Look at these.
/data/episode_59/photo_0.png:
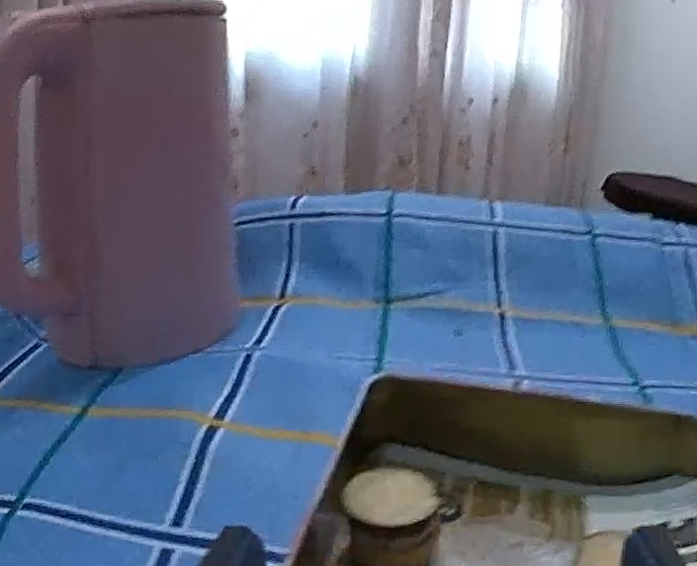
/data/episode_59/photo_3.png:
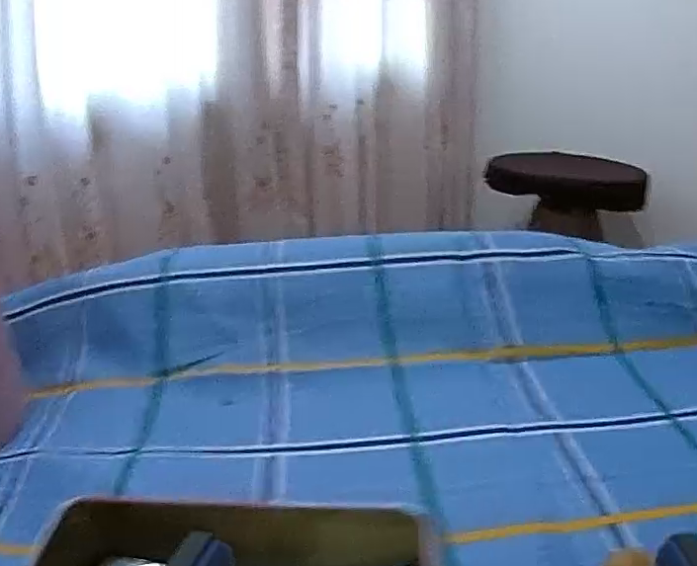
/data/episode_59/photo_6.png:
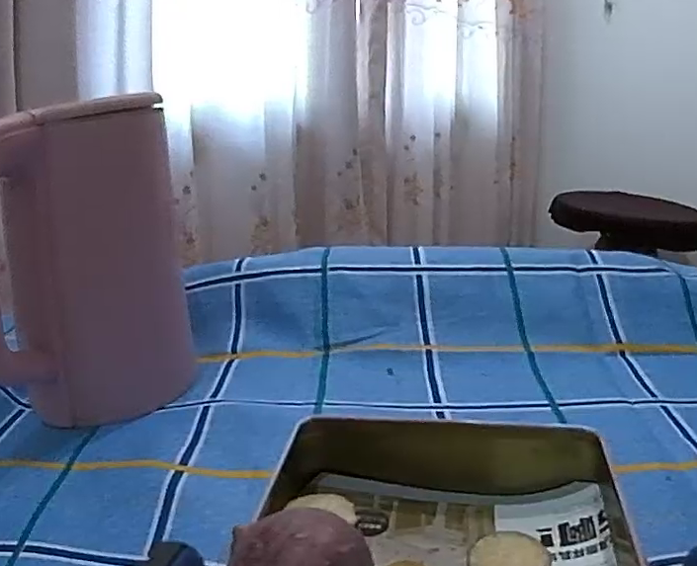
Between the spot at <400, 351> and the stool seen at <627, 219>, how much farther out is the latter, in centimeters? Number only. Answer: 152.0
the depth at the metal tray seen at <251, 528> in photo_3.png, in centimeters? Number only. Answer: 21.5
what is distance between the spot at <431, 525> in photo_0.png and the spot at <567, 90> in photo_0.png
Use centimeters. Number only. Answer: 229.1
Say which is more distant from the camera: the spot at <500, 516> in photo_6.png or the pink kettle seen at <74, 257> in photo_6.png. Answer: pink kettle seen at <74, 257> in photo_6.png
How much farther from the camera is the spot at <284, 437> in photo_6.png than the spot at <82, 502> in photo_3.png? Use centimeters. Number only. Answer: 13.9
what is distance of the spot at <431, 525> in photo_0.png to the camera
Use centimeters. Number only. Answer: 19.1
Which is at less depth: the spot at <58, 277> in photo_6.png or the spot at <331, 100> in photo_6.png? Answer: spot at <58, 277> in photo_6.png
